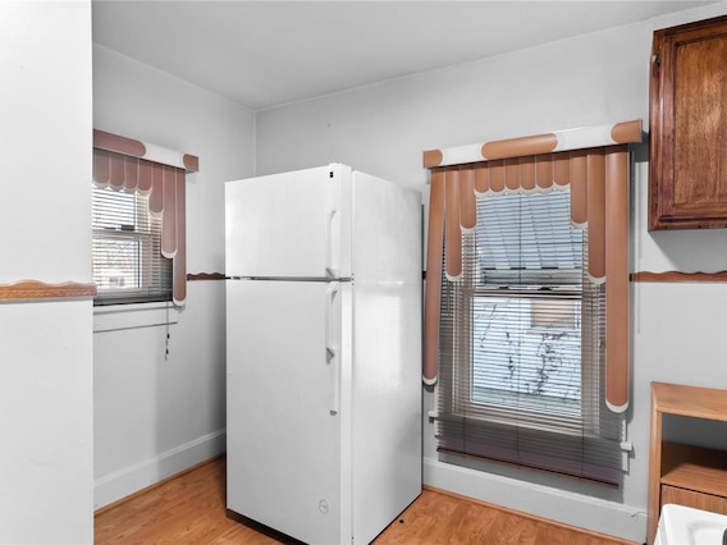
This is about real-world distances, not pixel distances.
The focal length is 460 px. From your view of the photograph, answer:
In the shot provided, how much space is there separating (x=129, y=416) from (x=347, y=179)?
74.0 inches

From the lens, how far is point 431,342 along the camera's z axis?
268 centimetres

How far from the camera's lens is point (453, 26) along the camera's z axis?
2247mm

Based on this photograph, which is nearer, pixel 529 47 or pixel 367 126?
pixel 529 47

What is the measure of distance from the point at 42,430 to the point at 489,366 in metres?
2.06

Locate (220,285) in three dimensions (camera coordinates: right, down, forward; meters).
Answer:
(-1.00, 0.09, 3.21)

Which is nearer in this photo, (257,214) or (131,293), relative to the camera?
(257,214)

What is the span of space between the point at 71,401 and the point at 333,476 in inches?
42.8

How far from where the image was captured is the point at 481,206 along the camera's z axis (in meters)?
2.58

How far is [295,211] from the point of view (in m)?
2.12

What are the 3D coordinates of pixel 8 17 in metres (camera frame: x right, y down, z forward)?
(-1.06, -0.76, 1.37)

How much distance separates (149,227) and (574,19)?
8.35ft

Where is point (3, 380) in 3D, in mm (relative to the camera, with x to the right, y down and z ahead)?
(-1078, 324, 1379)

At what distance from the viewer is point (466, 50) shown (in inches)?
98.4

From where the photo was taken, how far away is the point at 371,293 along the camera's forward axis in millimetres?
2232

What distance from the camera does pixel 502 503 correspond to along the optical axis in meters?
2.54

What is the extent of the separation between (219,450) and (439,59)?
2921 millimetres

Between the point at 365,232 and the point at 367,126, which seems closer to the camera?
the point at 365,232

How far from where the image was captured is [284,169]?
336cm

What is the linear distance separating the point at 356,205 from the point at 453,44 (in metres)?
1.09

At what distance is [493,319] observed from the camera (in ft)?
8.43
